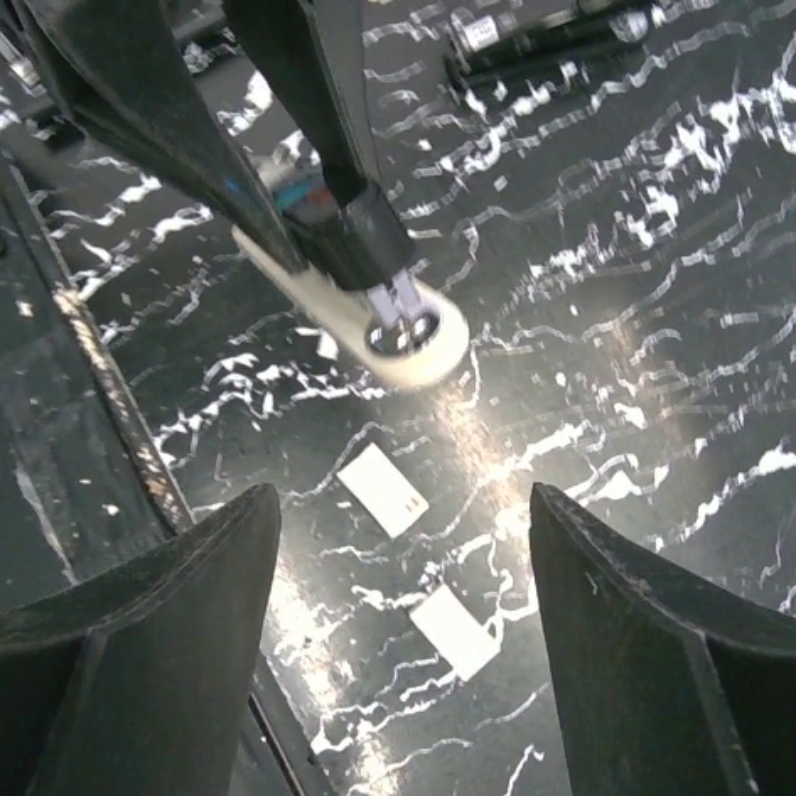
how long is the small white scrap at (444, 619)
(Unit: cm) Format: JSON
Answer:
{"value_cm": 5.4}
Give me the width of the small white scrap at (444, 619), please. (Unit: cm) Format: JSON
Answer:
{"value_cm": 3.0}
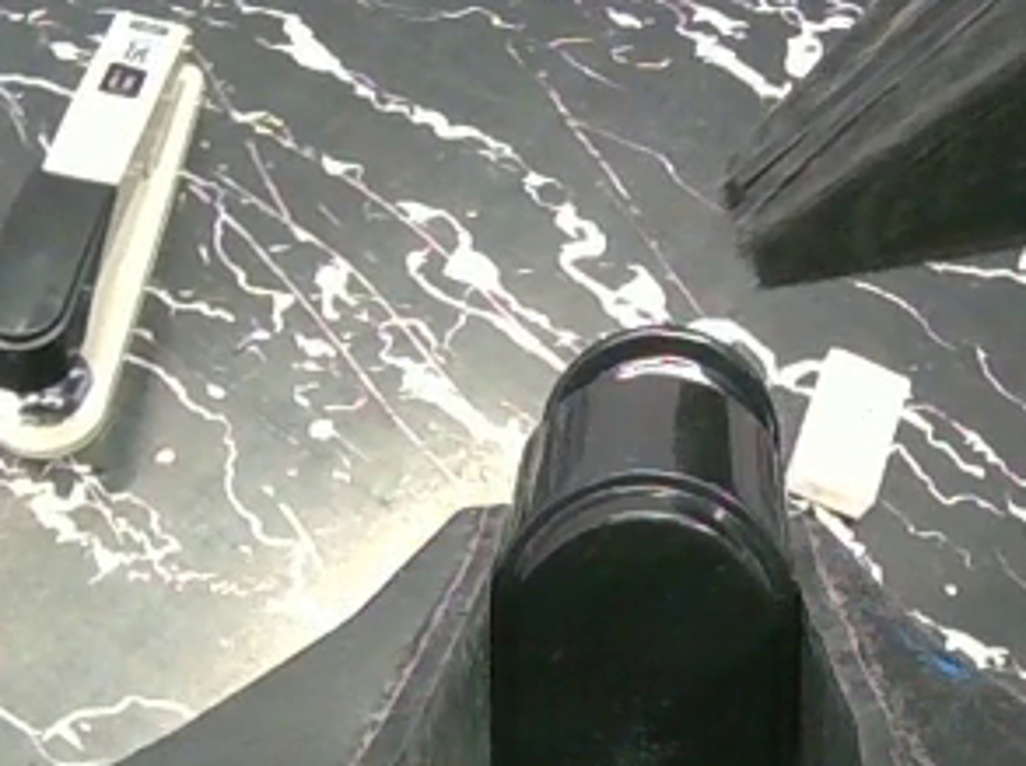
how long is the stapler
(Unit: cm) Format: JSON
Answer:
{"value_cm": 14.9}
